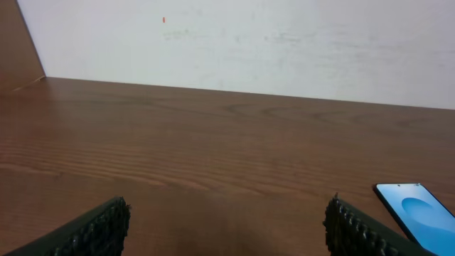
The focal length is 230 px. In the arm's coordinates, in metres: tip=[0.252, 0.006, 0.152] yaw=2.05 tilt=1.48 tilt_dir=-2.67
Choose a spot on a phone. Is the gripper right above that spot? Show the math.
Phone: pixel (425, 220)
Where the gripper would land: below the image
Offset right in the image: about 0.256 m
Offset up in the image: about 0.122 m
Image right, in the arm's axes = (cos(yaw), sin(yaw)) = (cos(2.05), sin(2.05)) = (-0.461, 0.887)
Image up, in the arm's axes = (-sin(yaw), cos(yaw)) = (-0.887, -0.461)
Move = offset right * image right + offset up * image up = 0.256 * (-0.461, 0.887) + 0.122 * (-0.887, -0.461) = (-0.226, 0.171) m
Goal = tip + move = (0.252, 0.006) + (-0.226, 0.171) = (0.026, 0.177) m
Length of the move = sqrt((-0.226)^2 + 0.171^2) = 0.283 m
Lined up (within 0.02 m)? 0.283 >= 0.02, so no
